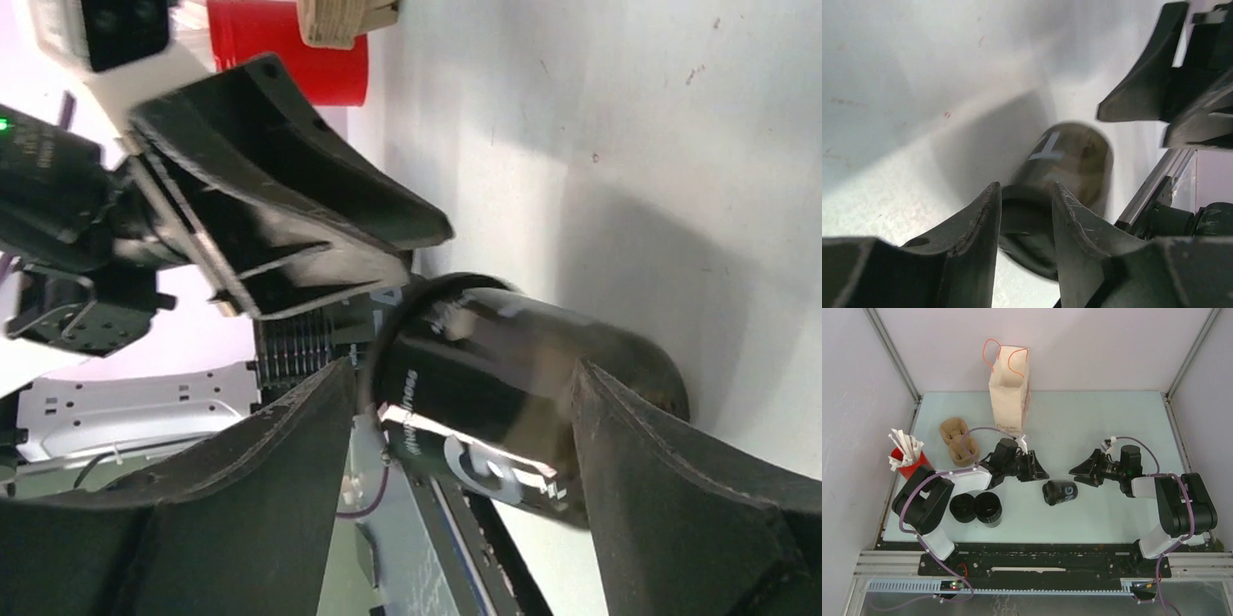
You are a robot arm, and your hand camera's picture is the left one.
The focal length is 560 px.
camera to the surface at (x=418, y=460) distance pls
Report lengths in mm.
206 mm.
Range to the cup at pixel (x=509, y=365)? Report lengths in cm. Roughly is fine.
19 cm.
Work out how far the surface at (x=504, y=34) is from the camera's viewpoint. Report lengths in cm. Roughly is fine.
29 cm.
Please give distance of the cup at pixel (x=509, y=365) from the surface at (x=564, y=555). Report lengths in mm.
156 mm.
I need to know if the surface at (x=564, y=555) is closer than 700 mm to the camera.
Yes.
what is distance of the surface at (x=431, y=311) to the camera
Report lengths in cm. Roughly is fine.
21 cm.
